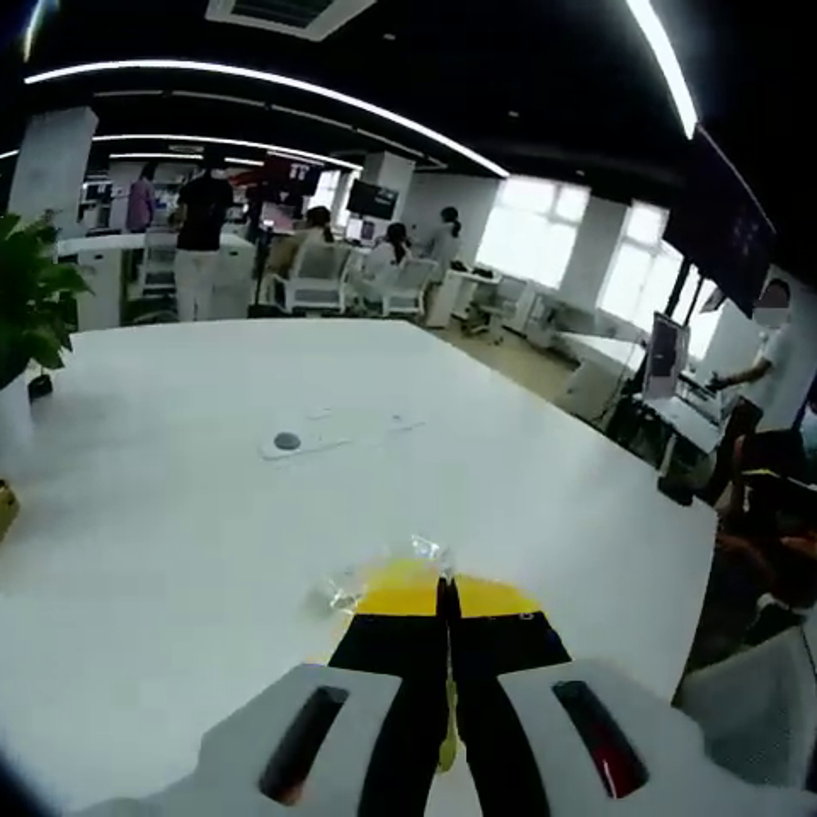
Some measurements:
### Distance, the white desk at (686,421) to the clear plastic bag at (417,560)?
The distance is about 0.881 metres.

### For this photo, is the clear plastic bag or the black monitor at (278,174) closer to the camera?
Closer: the clear plastic bag

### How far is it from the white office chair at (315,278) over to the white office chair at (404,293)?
Just about 0.855 metres.

